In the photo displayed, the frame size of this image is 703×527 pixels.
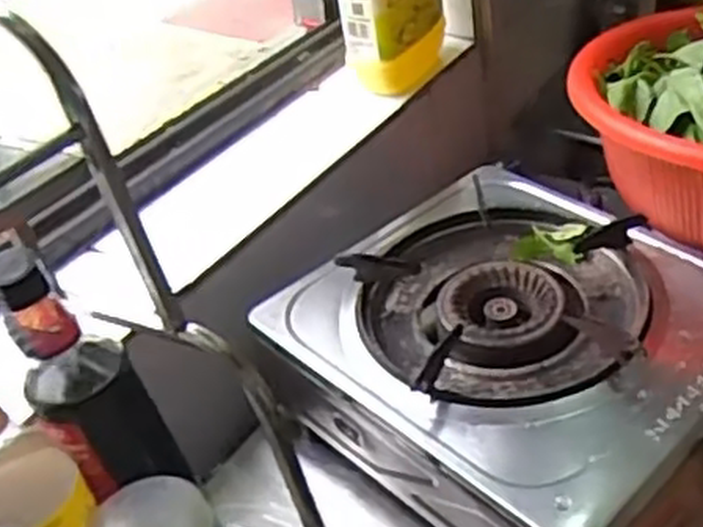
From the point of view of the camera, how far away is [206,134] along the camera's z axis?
35.15 inches

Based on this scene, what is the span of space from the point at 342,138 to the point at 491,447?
19.24 inches

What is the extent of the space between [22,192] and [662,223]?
0.498 meters

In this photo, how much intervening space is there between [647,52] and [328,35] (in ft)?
1.248

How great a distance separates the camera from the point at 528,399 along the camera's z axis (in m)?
0.601

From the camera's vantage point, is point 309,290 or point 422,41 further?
point 422,41

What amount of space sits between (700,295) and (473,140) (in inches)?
17.09

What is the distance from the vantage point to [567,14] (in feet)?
3.961

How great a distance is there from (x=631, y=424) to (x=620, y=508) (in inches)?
2.60

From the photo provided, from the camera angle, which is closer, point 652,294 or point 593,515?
point 593,515

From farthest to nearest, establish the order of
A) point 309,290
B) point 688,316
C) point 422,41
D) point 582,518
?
point 422,41 → point 309,290 → point 688,316 → point 582,518

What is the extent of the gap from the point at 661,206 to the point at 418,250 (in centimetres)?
20.9

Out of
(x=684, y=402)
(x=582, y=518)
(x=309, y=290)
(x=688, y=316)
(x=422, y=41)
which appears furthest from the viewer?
(x=422, y=41)

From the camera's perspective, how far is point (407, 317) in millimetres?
714

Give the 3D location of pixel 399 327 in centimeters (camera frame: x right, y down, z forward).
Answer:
(4.0, 5.0, 71.0)

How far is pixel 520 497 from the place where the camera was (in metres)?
0.544

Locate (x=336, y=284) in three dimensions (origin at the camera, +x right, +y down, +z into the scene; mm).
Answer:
(-10, 17, 736)

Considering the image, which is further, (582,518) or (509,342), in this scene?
(509,342)

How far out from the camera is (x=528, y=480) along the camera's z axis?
556mm

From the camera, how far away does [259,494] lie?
30.05 inches

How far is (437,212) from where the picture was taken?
0.790m

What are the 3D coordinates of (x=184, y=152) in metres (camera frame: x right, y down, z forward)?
(-0.156, -0.107, 0.871)

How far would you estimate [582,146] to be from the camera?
46.20 inches
